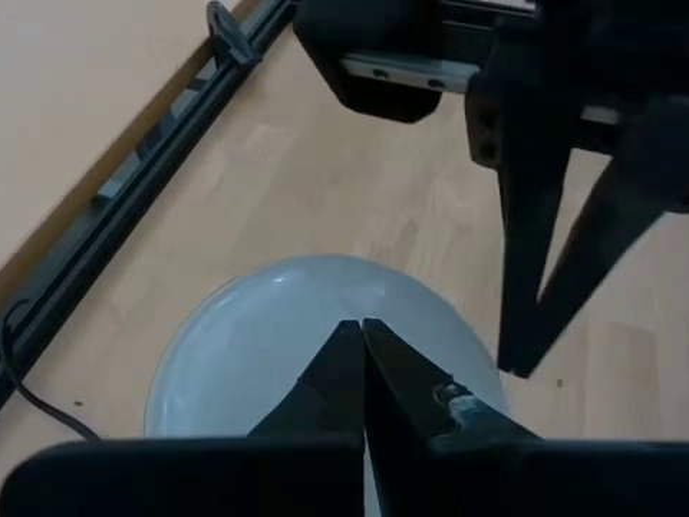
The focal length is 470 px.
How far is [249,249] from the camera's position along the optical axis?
1.150ft

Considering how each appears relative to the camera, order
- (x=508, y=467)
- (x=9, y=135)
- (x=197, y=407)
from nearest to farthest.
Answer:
(x=508, y=467) < (x=197, y=407) < (x=9, y=135)

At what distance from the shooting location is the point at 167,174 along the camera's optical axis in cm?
38.9

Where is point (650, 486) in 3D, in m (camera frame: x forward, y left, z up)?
(0.038, -0.024, -0.018)

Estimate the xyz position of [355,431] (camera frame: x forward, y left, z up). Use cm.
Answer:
(6.0, -0.1, -2.2)

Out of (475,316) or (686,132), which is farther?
(475,316)

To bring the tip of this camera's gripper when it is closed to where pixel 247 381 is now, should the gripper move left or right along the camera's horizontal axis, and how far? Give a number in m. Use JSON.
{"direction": "left", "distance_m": 0.030}

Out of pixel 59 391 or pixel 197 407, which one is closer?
pixel 197 407

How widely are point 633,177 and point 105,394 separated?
11.82 inches

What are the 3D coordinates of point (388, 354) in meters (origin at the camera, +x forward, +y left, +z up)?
(0.087, -0.008, -0.018)

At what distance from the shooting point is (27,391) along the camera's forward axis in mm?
283

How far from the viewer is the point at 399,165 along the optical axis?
401 mm

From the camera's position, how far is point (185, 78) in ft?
1.57

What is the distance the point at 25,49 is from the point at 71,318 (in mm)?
361

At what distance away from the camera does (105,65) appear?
0.47 m

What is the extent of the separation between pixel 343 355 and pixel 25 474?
0.187ft

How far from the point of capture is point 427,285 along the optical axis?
33.6cm

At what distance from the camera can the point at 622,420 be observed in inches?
11.24

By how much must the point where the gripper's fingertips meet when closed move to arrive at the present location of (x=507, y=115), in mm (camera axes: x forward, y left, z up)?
(24, -42, 60)

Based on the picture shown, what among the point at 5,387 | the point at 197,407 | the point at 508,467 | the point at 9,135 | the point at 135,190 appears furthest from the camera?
the point at 9,135

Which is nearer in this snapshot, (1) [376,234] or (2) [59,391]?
(2) [59,391]

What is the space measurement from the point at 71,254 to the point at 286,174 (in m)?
0.18

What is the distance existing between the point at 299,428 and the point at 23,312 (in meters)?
0.32

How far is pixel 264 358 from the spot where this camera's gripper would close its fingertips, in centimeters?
3.3

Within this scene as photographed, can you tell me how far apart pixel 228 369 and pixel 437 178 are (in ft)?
1.00

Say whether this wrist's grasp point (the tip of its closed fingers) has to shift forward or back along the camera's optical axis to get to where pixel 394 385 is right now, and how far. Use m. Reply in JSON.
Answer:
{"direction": "back", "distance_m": 0.035}

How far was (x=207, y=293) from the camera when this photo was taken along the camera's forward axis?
329 millimetres
